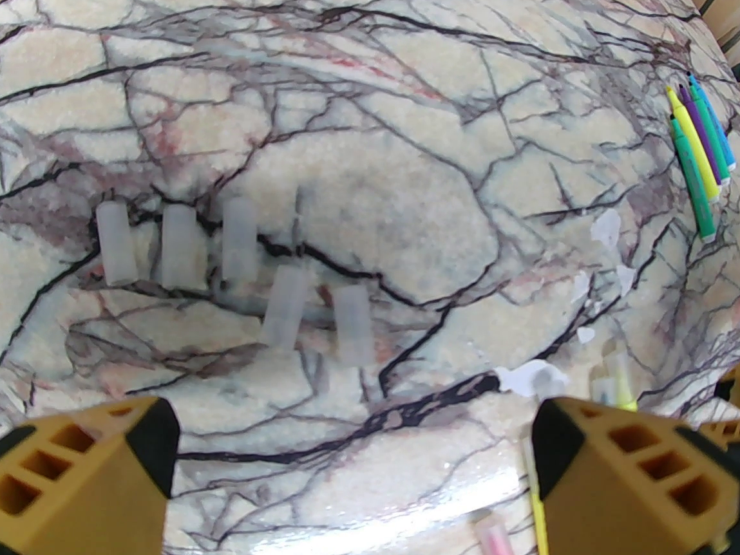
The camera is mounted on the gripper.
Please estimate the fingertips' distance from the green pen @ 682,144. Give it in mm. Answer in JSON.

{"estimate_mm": 379}

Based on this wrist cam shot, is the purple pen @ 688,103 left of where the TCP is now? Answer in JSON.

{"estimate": false}

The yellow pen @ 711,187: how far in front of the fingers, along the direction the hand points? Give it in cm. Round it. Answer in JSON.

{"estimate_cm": 20}

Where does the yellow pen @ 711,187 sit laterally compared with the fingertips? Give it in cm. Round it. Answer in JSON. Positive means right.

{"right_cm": 35}

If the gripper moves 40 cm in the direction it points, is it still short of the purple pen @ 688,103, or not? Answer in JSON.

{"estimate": false}

